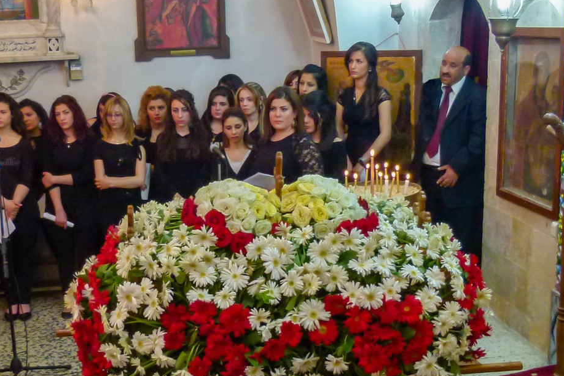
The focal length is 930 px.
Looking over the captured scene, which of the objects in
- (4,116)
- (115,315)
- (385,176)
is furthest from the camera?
(4,116)

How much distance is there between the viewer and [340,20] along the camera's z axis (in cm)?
861

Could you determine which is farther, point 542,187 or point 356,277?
point 542,187

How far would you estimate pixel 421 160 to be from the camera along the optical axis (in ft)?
24.9

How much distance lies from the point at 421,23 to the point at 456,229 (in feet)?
6.44

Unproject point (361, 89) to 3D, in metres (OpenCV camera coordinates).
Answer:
(0.63, -0.79, 7.58)

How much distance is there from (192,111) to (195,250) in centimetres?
398

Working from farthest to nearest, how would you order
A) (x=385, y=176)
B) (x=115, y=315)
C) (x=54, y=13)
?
1. (x=54, y=13)
2. (x=385, y=176)
3. (x=115, y=315)

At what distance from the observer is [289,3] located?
969cm

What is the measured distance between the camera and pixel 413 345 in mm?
3506

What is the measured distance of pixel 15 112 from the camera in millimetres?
7435

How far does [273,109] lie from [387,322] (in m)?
3.10

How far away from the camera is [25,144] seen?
7313 mm

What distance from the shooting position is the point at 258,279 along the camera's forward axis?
11.4ft

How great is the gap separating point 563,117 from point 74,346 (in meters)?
3.71

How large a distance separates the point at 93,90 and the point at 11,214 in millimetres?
2466

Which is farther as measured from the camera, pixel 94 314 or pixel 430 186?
pixel 430 186

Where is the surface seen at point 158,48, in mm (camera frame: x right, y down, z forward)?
(-1246, -1403, 9391)

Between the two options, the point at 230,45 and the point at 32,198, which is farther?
the point at 230,45

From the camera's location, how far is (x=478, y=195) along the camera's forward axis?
7.15m

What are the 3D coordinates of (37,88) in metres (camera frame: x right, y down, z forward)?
(-2.43, -0.99, 9.16)

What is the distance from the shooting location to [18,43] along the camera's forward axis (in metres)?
9.02

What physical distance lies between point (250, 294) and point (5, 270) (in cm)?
308
